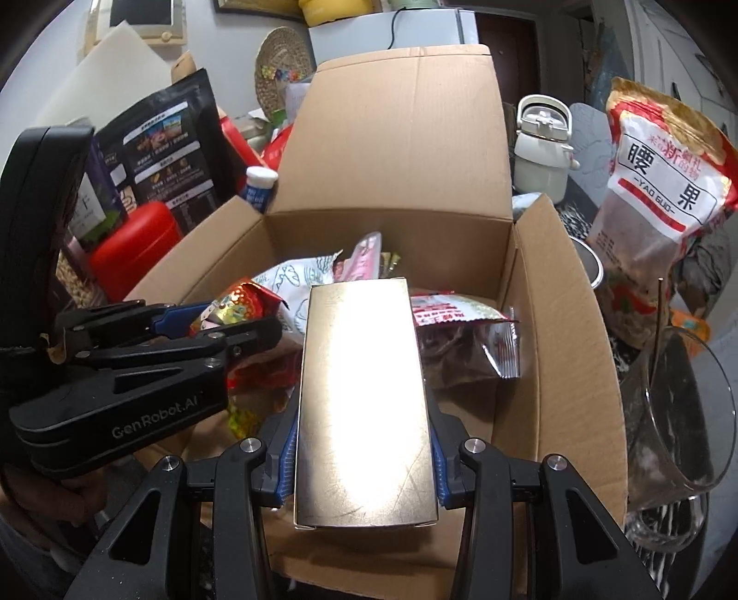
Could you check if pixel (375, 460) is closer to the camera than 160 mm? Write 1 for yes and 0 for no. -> 1
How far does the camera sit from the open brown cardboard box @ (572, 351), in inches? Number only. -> 3.5
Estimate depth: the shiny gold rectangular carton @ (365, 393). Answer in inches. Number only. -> 3.8
